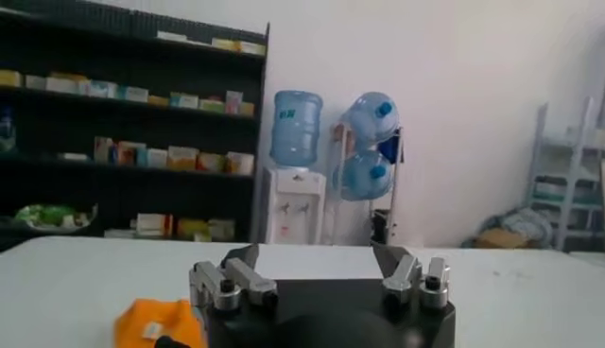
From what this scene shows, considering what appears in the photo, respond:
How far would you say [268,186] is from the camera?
1.60m

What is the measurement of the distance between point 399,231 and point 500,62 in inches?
55.75

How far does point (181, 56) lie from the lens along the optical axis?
1.63m

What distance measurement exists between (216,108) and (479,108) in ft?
6.03

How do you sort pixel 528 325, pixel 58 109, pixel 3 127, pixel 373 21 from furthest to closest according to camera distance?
pixel 373 21, pixel 58 109, pixel 3 127, pixel 528 325

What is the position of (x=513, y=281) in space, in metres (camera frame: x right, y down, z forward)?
(0.391, 0.196, 0.577)

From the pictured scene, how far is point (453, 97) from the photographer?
217.1 centimetres

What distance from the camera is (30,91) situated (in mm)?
1390

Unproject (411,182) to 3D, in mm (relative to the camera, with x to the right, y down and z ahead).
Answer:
(749, 36, 2184)

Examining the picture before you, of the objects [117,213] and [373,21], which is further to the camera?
[373,21]

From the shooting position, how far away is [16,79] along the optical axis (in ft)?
4.75

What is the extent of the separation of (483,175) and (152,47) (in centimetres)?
233.7

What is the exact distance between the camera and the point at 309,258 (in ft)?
1.94

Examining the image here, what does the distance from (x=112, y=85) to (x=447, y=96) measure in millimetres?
2052

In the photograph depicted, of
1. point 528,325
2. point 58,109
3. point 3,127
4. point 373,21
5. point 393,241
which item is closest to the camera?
point 528,325

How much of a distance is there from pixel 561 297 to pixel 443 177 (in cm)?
182.3

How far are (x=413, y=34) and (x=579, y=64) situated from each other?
4.787ft

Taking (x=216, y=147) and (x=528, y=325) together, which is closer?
(x=528, y=325)

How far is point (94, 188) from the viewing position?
1701 mm

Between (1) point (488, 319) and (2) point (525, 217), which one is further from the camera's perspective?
(2) point (525, 217)

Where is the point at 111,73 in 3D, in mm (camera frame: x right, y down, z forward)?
(-1053, -560, 1667)

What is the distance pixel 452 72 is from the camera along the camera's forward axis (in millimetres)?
2141

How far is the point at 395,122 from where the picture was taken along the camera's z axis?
165.5 cm
